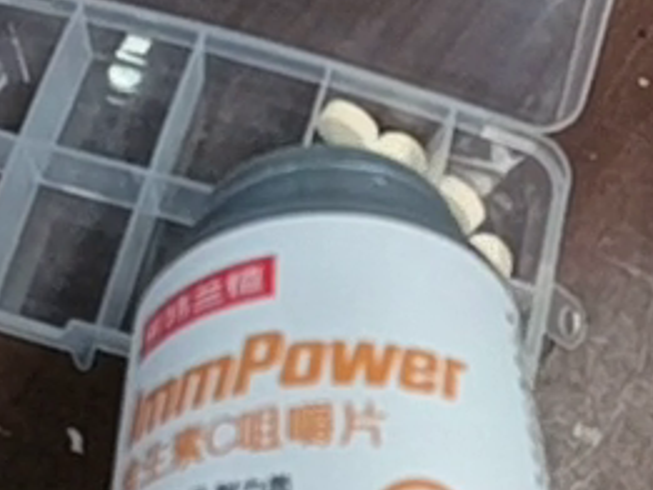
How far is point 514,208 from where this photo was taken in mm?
167

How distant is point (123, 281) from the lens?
15.0 centimetres

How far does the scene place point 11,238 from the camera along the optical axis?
0.147 m

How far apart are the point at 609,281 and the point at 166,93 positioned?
0.100m

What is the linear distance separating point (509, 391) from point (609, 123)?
120 mm

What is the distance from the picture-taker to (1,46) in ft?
0.528

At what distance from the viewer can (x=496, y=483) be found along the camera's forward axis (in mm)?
74

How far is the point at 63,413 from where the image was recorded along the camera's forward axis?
149 millimetres

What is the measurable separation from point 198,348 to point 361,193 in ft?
0.087

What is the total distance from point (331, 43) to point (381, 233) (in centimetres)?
9.6

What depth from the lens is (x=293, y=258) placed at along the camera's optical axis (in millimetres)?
87

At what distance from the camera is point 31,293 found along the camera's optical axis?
14.6 centimetres

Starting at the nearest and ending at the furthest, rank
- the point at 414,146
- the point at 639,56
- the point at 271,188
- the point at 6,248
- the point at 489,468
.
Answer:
the point at 489,468
the point at 271,188
the point at 6,248
the point at 414,146
the point at 639,56

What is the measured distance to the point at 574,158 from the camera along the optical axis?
0.599 feet

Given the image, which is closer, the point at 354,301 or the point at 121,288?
the point at 354,301

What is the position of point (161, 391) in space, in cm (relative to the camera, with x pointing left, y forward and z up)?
(1.7, 8.3, -1.5)

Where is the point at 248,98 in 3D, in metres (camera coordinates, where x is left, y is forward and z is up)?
(0.015, 0.166, 0.029)

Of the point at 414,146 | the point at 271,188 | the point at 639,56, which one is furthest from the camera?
the point at 639,56

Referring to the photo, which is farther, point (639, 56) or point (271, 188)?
point (639, 56)

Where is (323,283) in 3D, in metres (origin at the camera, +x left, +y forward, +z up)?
(0.000, 0.085, -0.004)

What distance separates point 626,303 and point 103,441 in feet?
0.365

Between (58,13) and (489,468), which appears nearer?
(489,468)
